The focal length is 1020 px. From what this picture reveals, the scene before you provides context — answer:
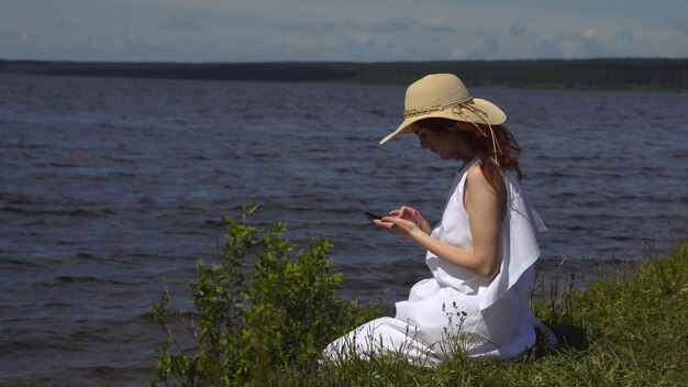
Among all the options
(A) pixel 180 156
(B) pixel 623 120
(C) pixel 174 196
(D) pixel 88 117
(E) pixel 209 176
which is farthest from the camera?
(B) pixel 623 120

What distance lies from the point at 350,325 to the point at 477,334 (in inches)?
65.2

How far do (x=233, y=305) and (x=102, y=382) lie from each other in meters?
2.40

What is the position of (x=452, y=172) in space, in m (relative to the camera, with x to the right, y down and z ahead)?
(2.64, -0.52, 24.91)

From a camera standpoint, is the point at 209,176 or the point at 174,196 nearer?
the point at 174,196

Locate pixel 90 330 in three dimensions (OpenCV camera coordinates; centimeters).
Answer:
(-236, 127, 952)

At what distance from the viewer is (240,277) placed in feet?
20.5

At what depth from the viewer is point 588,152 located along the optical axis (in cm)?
3325

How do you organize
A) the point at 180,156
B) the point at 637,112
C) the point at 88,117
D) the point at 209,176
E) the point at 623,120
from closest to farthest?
the point at 209,176
the point at 180,156
the point at 88,117
the point at 623,120
the point at 637,112

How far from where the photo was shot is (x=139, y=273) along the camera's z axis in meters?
11.9

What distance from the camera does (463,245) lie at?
497 centimetres

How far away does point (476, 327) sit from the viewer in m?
4.93

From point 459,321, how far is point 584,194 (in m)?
16.5

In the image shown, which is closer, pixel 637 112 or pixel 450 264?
pixel 450 264

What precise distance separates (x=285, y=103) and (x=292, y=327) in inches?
2870

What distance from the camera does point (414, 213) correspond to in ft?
17.1

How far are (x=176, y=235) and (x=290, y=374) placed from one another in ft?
30.6

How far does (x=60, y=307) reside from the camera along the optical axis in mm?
10391

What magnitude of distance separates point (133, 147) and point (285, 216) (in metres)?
14.5

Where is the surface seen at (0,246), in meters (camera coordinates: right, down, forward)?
(-4.54, 0.70, 13.52)

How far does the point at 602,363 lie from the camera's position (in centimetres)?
505

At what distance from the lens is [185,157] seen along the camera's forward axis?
27484mm

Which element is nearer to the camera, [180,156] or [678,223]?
[678,223]
